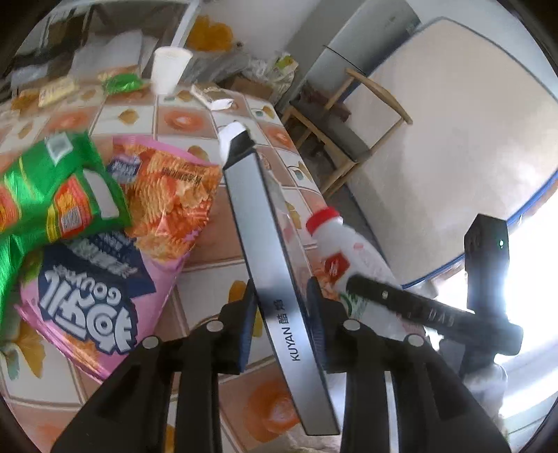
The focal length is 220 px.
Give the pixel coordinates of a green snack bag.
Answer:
(45, 194)

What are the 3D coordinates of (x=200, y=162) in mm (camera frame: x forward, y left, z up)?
(167, 67, 62)

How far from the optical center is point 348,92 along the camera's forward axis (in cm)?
139.5

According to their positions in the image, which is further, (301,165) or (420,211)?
(420,211)

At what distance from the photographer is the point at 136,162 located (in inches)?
6.58

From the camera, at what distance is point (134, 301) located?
10.4 centimetres

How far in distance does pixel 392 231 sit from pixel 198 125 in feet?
4.022

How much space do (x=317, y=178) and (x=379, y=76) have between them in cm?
101.4

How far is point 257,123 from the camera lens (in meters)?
0.379

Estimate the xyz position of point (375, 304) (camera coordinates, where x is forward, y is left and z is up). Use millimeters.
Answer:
(159, -80, -58)

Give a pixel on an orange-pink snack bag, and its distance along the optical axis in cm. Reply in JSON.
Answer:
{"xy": [163, 194], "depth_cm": 15.6}

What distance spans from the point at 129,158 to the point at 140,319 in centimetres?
15.5

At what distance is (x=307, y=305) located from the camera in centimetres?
9.7

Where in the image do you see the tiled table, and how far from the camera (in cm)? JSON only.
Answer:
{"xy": [181, 122], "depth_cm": 27.1}

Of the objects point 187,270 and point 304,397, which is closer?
point 304,397

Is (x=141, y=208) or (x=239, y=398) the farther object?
(x=141, y=208)

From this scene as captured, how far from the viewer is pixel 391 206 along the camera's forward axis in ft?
3.888

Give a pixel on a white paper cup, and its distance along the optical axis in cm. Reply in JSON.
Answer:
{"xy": [169, 70], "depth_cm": 24.7}

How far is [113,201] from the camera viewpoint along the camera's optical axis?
13.0cm

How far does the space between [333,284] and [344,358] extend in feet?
0.433

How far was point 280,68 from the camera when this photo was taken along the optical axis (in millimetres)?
1326

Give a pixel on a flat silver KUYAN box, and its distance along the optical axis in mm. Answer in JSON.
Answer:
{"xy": [268, 237], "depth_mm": 96}
